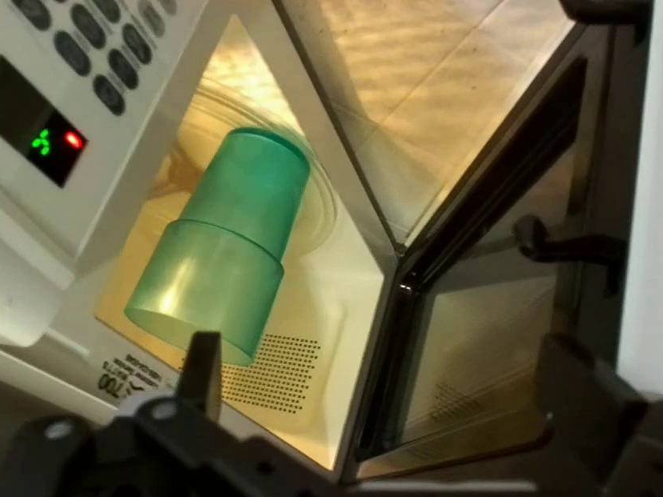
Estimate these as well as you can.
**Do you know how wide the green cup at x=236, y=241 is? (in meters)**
It's about 0.071m across.

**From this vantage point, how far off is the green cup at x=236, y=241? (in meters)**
About 0.345m from the camera.

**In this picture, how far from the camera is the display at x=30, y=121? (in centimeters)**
The depth is 17.3cm.

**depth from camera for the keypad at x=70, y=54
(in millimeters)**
It's about 185mm away.

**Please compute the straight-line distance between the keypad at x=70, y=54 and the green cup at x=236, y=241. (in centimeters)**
~17.2cm

